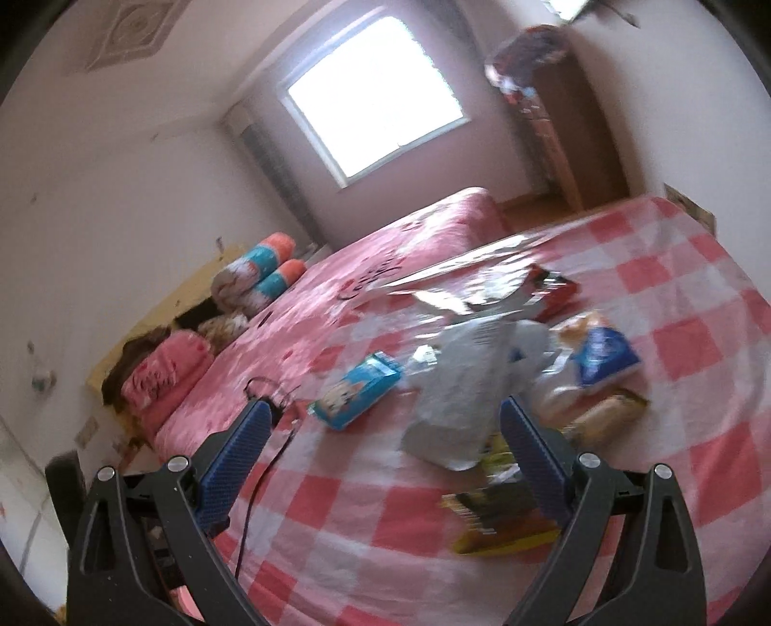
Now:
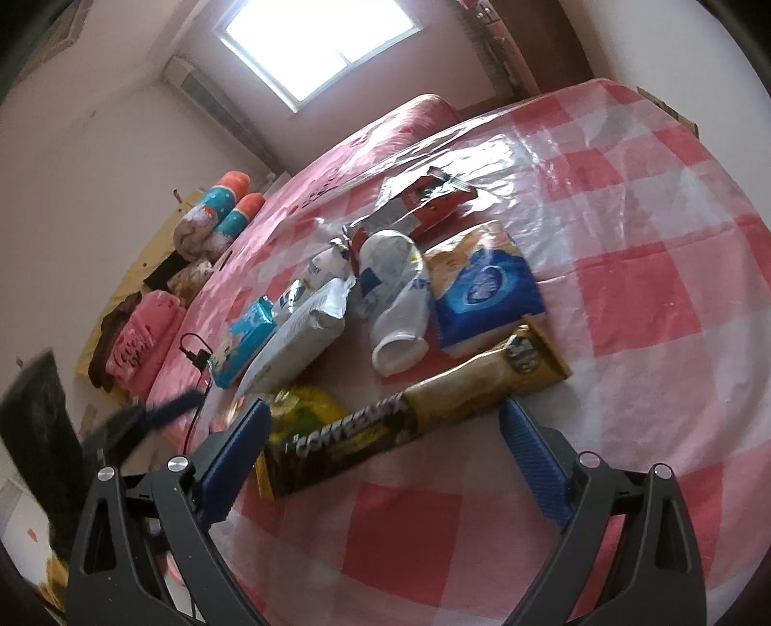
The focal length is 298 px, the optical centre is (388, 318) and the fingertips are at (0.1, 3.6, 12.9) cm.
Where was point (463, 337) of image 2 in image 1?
[597, 380]
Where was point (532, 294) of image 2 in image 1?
[631, 352]
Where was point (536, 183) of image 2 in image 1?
[617, 280]
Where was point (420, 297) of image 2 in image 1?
[569, 361]
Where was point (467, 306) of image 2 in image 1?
[598, 361]
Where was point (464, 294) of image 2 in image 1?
[595, 355]
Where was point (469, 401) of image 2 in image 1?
[608, 425]
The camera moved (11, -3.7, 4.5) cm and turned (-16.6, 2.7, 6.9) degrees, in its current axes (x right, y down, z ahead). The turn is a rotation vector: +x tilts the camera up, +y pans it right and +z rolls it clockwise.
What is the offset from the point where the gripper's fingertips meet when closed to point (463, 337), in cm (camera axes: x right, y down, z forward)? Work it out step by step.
Match in image 1: (597, 380)
Lens distortion: too large to triangulate
Depth ≈ 13.7 cm
Right of the camera = (x − centre x) × depth / focal length = (463 − 388) × 13.7 / 298 = 3.4 cm
Down from the camera = (y − centre y) × depth / focal length = (337 − 318) × 13.7 / 298 = 0.9 cm
Offset = (right, down, depth) − fingertips = (3.4, 0.9, 13.7) − (0.1, 3.6, 12.9) = (3.3, -2.7, 0.8) cm
Between the fingers? no
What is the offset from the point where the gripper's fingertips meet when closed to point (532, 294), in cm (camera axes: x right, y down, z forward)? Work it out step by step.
Match in image 1: (631, 352)
Lens distortion: too large to triangulate
Depth ≈ 12.9 cm
Right of the camera ≈ 6.8 cm
Down from the camera ≈ -1.1 cm
Offset = (right, down, depth) − fingertips = (6.8, -1.1, 12.9) − (0.1, 3.6, 12.9) = (6.7, -4.7, 0.0) cm
Between the fingers? no
